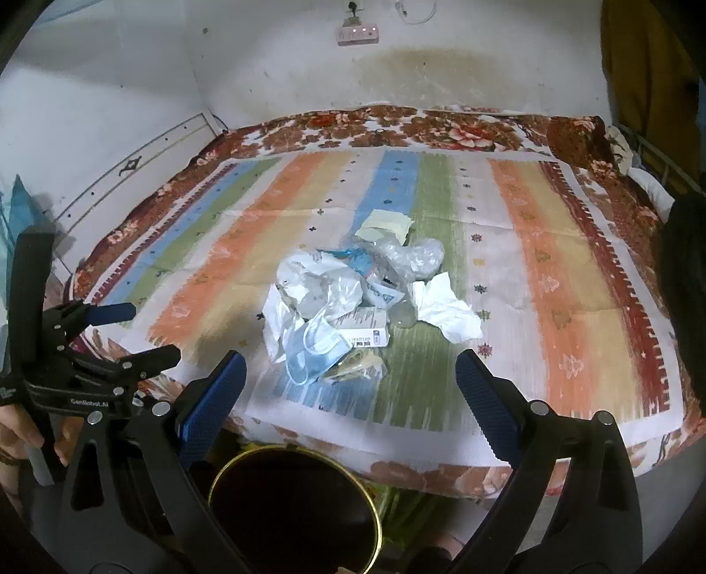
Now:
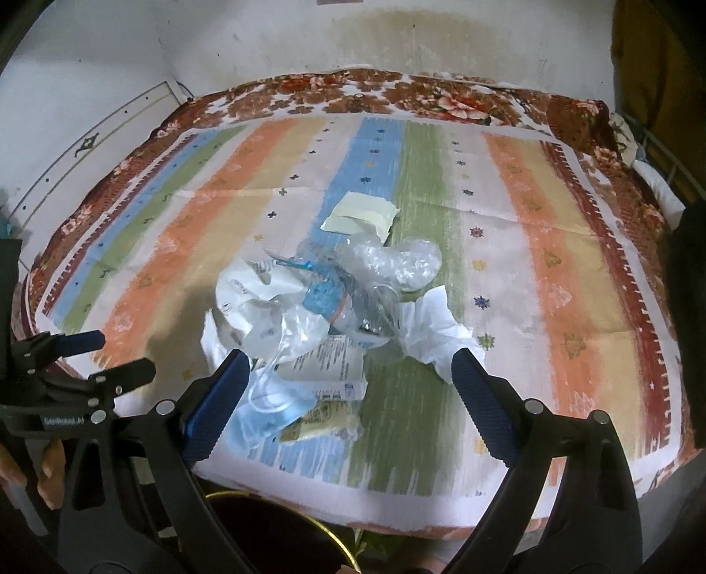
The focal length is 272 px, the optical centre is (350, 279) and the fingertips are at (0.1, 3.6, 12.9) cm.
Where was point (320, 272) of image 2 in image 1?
[357, 255]
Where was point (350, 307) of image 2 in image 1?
[377, 283]
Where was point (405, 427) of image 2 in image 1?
[420, 375]
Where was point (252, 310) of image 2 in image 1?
[308, 279]
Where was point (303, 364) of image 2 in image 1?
[343, 321]
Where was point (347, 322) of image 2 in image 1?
[374, 293]
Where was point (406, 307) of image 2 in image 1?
[418, 286]
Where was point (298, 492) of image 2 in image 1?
[332, 432]
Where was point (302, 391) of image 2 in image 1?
[342, 338]
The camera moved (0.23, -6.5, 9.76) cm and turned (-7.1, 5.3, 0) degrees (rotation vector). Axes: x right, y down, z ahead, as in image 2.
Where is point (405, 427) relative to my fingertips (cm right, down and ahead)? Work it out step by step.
In image 1: (420, 375)
Lens distortion: too large to triangulate
Depth by eye: about 23.1 cm
Right of the camera: about 5.4 cm
Down from the camera: about 14.2 cm
Offset = (right, down, depth) - fingertips = (5.4, 14.2, 23.1) - (0.1, 3.6, 12.9) = (5.3, 10.6, 10.2) cm
Would the fingertips close on that exact spot? no
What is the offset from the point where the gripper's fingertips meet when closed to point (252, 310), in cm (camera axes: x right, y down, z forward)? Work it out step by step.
In image 1: (308, 279)
Lens distortion: small
Corrected for the turn = (308, 279) rotated by (7.1, -5.3, 0) degrees = (281, 245)
Disparity in y = 245 - 310 = -65 px
Pixels from centre = 245 - 279 = -34 px
Depth = (focal length * move down - pixels from centre * move ahead) / disparity = (272 * (-6.5) - (-34) * 9.76) / (-65) = (-1768 - (-331.84)) / (-65) = -1436.16 / (-65) = 22.1 cm
Right of the camera: about -8.4 cm
Down from the camera: about 2.7 cm
Offset = (right, down, depth) - fingertips = (-8.4, 2.7, 22.1) - (0.1, 3.6, 12.9) = (-8.5, -0.9, 9.2) cm
Would the fingertips close on that exact spot? no
